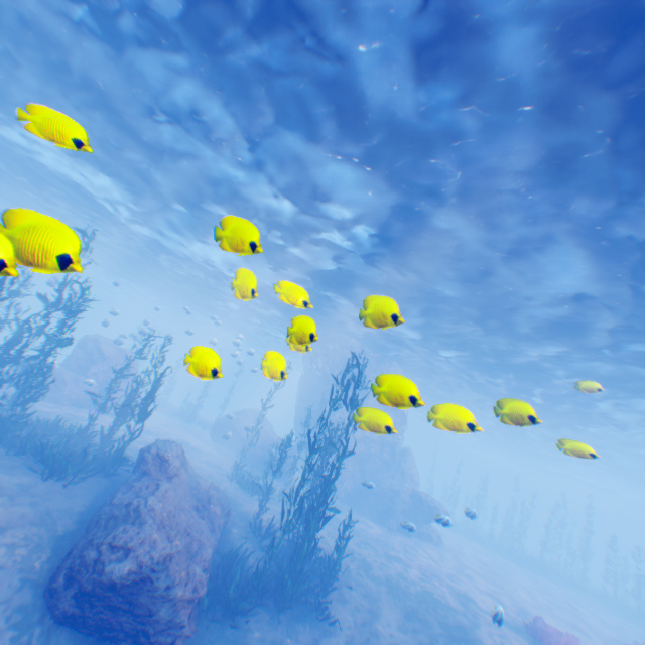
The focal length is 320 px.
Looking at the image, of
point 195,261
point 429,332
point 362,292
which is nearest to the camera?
point 362,292

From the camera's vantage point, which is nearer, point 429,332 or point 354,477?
point 429,332

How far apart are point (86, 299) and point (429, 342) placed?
20597 mm

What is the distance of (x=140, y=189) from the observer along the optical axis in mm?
18516

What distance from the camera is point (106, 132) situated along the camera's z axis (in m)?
14.7

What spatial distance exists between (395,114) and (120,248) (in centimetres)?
3085

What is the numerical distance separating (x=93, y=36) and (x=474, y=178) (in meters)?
12.8

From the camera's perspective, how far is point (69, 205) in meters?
25.4

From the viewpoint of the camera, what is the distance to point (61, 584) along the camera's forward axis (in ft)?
23.6

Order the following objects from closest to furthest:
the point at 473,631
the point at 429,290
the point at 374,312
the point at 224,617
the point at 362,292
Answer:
the point at 374,312 → the point at 224,617 → the point at 473,631 → the point at 429,290 → the point at 362,292

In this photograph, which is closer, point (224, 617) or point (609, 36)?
point (609, 36)

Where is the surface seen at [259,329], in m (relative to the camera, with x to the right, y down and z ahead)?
(-7.87, 0.82, 40.28)

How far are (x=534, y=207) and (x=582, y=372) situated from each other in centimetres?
1358

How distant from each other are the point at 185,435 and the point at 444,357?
69.8ft

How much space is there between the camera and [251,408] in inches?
1139

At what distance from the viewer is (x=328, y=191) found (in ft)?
41.7

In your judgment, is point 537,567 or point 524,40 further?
point 537,567

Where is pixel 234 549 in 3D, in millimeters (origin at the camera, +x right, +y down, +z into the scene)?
(-3273, 8434, 11969)

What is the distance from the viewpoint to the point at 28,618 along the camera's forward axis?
6574mm

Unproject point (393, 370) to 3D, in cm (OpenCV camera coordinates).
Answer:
(670, 452, 3042)

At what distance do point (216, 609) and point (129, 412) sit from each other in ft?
26.8

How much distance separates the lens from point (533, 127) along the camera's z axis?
25.8 ft

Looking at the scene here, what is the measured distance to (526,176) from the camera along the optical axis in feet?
29.7
